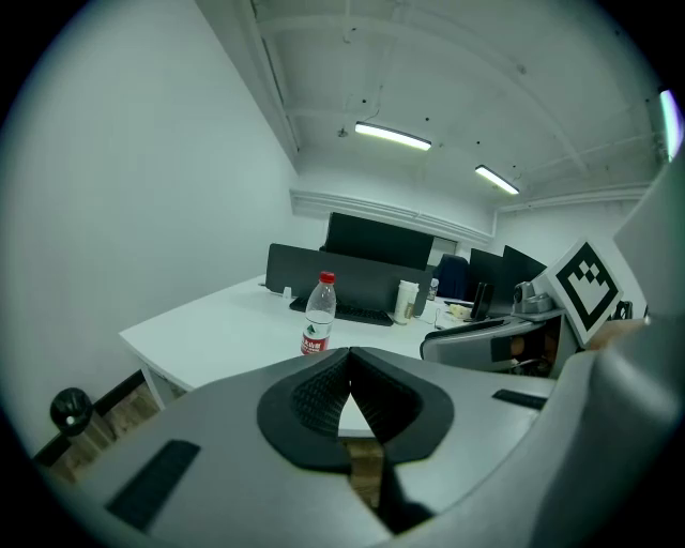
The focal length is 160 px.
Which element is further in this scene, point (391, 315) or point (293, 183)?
point (293, 183)

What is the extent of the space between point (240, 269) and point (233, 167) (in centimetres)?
116.8

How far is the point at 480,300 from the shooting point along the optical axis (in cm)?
81.9

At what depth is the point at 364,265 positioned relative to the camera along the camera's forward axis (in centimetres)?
76.2

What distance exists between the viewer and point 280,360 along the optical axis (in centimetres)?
35.6

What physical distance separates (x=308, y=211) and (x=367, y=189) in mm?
1414

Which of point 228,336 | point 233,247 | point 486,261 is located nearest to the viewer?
point 228,336

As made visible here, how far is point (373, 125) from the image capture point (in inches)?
72.84

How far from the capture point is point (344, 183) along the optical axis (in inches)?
131.57

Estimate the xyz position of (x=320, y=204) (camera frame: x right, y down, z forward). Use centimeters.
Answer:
(-54.1, -150.6, 348.6)

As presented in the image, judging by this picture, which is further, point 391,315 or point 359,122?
point 359,122

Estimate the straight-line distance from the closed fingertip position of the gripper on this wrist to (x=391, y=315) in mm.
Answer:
726

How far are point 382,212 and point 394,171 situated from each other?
105.9cm

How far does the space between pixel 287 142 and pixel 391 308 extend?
345.6cm

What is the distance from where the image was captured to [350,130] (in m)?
2.628

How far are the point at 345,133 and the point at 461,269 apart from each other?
105.56 inches

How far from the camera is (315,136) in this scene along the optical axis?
2.937 metres

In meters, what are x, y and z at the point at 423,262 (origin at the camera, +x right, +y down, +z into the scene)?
(0.473, -0.051, 0.913)

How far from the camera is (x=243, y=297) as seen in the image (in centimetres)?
66.5

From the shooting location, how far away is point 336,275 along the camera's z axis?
766 millimetres

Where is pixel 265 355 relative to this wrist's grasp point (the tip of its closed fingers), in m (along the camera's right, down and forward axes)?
(-0.205, 0.160, 0.246)

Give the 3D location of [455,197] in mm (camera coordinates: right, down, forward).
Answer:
(2709, -1807, 3294)

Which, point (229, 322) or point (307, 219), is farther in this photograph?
point (307, 219)

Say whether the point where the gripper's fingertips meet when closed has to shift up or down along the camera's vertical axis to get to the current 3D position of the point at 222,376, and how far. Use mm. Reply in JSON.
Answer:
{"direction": "down", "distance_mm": 162}

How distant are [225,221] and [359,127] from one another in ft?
7.232

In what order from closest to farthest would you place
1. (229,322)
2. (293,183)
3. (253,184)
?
(229,322) < (253,184) < (293,183)

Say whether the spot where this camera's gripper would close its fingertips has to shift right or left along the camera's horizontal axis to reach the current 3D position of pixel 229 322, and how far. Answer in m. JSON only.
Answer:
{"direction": "left", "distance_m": 0.379}
